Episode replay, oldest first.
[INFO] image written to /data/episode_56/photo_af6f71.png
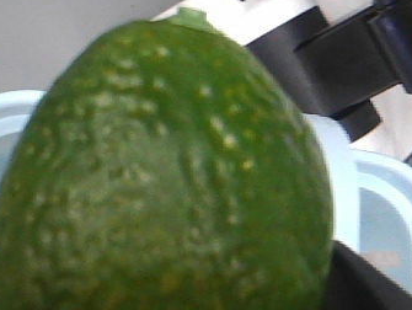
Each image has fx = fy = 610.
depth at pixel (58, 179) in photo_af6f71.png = 0.09m
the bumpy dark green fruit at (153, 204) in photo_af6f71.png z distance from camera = 0.08m
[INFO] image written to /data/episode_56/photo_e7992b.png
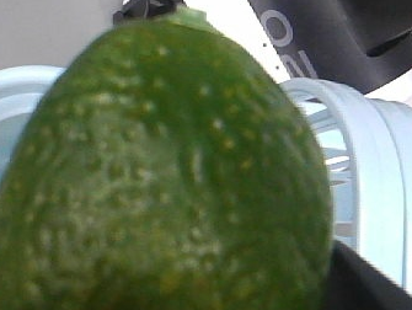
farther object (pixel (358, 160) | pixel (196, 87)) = Pixel (358, 160)
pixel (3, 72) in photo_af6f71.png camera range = 1.16m
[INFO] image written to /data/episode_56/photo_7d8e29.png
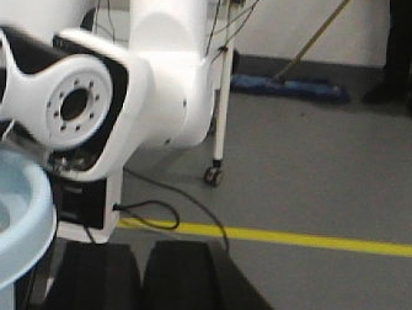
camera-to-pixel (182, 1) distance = 0.56m
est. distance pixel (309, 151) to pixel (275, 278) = 0.96m
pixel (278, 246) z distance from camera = 2.00m
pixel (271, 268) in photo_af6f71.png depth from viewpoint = 0.09m
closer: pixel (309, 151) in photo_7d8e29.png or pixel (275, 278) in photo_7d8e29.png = Pixel (275, 278) in photo_7d8e29.png
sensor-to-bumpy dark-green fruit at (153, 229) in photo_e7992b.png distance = 0.08m
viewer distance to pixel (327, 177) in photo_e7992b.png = 0.11m
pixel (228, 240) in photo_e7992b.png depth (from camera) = 0.08m
